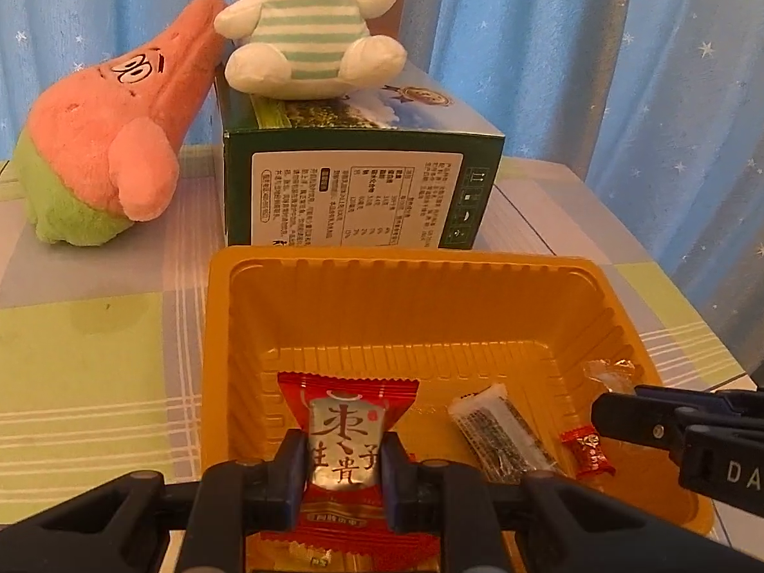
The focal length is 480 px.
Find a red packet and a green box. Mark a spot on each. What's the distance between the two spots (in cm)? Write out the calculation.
Red packet: at (344, 418), depth ≈ 15.0 cm
Green box: at (398, 163), depth ≈ 31.8 cm
Difference in the image plane ≈ 14.6 cm
Depth difference = 31.8 - 15.0 = 16.8 cm
Straight-line distance = √(difference in the image plane² + depth difference²) = √(14.6² + 16.8²) = 22.3 cm
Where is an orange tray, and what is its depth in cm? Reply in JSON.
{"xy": [459, 322], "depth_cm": 32.7}
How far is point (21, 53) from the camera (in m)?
0.521
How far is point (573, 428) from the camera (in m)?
0.304
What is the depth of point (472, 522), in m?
0.076
